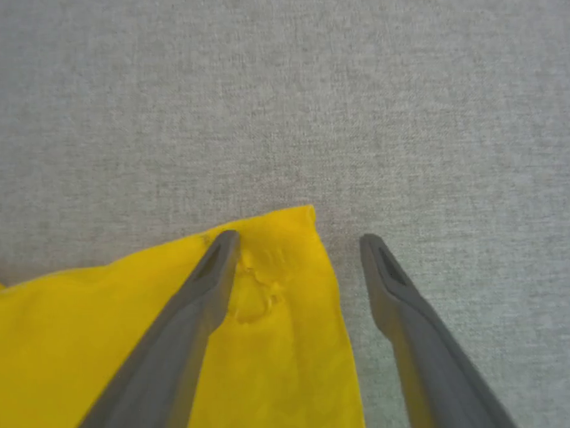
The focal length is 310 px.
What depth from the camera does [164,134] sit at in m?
0.12

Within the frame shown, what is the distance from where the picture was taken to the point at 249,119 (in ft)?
0.38

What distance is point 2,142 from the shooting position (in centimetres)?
11.7

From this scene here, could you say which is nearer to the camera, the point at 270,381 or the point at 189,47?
the point at 270,381

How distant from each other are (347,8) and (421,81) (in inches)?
1.65

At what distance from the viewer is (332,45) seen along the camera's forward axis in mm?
119

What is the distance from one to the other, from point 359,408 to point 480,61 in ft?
0.43

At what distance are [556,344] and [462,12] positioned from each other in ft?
0.42

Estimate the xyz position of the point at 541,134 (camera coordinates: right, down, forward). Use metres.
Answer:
(0.095, -0.030, 0.111)

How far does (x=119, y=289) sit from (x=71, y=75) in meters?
0.09

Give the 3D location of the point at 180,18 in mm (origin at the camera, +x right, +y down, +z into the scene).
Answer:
(-42, -79, 123)

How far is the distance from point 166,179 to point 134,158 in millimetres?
15

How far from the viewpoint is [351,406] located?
9.9 cm

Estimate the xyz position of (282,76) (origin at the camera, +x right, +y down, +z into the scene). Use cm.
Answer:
(-0.1, -5.3, 11.7)

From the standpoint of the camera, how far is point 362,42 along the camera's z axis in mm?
118

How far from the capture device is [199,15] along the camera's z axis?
12.3cm

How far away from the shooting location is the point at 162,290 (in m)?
0.10

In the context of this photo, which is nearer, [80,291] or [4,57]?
[80,291]

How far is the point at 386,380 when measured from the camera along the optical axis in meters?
0.10

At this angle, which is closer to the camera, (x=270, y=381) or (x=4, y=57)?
(x=270, y=381)

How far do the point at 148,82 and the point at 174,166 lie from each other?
0.04 m
